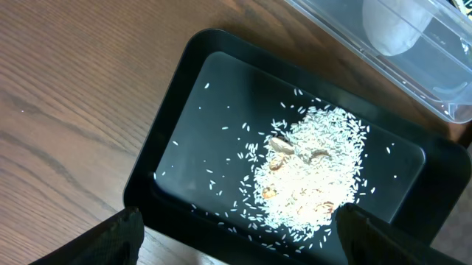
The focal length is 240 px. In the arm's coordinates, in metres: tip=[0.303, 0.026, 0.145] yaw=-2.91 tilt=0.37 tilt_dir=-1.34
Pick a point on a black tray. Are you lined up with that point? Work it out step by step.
Black tray: pixel (253, 80)
Where the gripper would land: (237, 153)
Offset right in the image ≈ 0.016 m
Offset up in the image ≈ 0.073 m
Image right, in the arm's axes = (cos(yaw), sin(yaw)) = (cos(-2.91), sin(-2.91)) = (-0.973, -0.230)
Image up, in the arm's axes = (-sin(yaw), cos(yaw)) = (0.230, -0.973)
Move = offset right × image right + offset up × image up = 0.016 × (-0.973, -0.230) + 0.073 × (0.230, -0.973) = (0.001, -0.075) m
Target = tip + move = (0.303, 0.026) + (0.001, -0.075) = (0.304, -0.049) m
Length of the move = √(0.001² + (-0.075)²) = 0.075 m
Lined up (within 0.02 m)? 0.075 ≥ 0.02, so no
